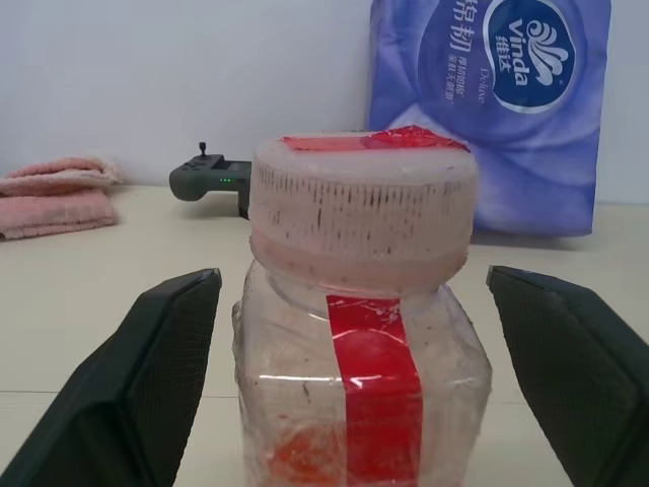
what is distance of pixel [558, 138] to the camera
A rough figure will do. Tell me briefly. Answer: In this image, the depth of pixel [558, 138] is roughly 39 cm.
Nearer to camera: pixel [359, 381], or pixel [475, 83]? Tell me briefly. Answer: Comparing pixel [359, 381] with pixel [475, 83], the nearer to the camera is pixel [359, 381].
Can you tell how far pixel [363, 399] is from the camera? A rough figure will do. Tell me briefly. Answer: The depth of pixel [363, 399] is 7 cm.
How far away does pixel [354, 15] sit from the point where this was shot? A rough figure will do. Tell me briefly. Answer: The depth of pixel [354, 15] is 47 cm.
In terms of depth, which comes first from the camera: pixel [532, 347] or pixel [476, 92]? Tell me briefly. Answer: Comparing pixel [532, 347] with pixel [476, 92], the nearer to the camera is pixel [532, 347].
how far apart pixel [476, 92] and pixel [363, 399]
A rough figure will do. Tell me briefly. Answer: The segment joining pixel [476, 92] and pixel [363, 399] has a length of 40 cm.
